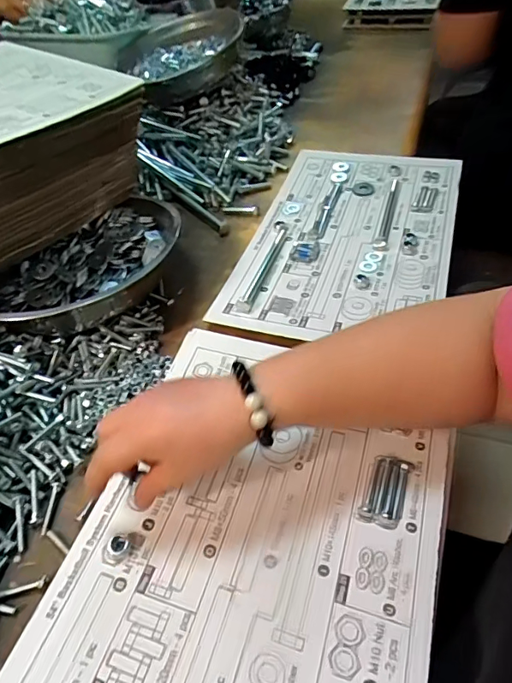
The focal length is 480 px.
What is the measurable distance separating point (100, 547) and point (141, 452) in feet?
0.33

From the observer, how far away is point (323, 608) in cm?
30.6

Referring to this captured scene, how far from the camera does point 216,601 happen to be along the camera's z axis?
0.31m

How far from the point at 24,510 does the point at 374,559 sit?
0.903 ft

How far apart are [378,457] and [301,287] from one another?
0.783ft

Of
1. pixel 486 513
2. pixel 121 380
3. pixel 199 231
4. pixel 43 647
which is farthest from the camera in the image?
pixel 486 513

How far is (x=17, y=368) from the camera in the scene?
17.30 inches

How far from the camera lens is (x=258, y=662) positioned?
29.0 centimetres

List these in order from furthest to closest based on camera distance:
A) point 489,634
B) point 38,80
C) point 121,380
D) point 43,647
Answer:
1. point 38,80
2. point 121,380
3. point 43,647
4. point 489,634

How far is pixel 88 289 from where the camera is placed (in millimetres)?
541

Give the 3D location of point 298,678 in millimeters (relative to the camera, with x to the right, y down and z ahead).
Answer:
(24, 195, 283)

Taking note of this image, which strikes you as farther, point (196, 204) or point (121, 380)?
point (196, 204)

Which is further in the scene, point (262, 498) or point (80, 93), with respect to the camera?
point (80, 93)

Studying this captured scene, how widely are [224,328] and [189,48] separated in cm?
60.3

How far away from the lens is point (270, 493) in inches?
14.10

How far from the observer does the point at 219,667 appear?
29.0cm

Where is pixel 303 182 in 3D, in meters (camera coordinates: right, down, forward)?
(0.070, -0.236, 0.703)

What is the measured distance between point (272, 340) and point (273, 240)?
175 mm

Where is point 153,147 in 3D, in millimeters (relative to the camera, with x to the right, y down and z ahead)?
(-161, -305, 741)

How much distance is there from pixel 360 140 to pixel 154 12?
483 mm

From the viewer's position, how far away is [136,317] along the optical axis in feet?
1.72

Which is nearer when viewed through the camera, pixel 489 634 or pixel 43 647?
pixel 489 634

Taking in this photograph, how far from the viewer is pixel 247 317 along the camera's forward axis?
0.51 m
